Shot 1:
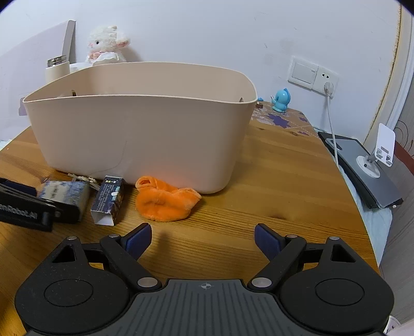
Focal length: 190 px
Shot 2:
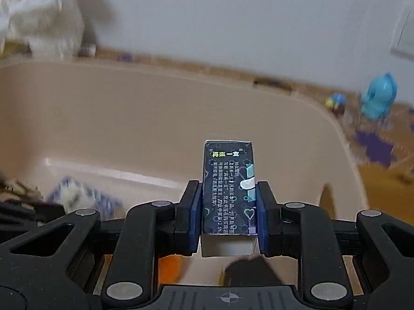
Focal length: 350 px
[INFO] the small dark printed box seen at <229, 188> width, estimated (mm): 20
